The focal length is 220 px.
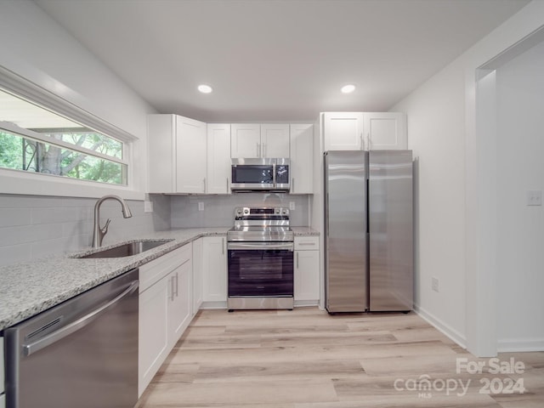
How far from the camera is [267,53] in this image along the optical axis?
5.59 feet

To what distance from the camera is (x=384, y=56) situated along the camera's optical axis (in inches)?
69.7

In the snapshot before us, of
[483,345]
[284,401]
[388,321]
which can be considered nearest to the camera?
[284,401]

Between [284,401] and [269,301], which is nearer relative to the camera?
[284,401]

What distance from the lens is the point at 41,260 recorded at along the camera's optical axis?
1.24 meters

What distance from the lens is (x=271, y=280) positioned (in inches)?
94.7

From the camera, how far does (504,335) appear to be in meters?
1.72

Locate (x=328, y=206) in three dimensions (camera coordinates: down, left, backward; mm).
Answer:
(22, -594, -2273)

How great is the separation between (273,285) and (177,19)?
94.7 inches

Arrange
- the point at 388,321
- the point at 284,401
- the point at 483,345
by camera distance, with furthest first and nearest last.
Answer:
the point at 388,321, the point at 483,345, the point at 284,401

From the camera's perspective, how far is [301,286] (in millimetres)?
2457

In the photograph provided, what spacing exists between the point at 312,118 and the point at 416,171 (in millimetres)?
1449

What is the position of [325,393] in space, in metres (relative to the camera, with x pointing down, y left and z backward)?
(1.20, -0.34, -1.38)

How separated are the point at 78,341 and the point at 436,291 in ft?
8.63

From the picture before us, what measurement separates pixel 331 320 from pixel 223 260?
4.30ft

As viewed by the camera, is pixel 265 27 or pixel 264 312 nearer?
pixel 265 27

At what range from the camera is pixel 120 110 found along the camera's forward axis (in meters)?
2.04

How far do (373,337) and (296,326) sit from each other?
2.27 ft

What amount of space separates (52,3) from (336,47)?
1.83 metres

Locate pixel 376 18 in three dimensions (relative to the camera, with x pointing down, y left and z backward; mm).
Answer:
(-1203, -675, -1402)

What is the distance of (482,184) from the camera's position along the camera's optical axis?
1.64m

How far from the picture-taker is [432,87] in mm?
2098

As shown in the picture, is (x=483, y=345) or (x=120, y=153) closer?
(x=483, y=345)
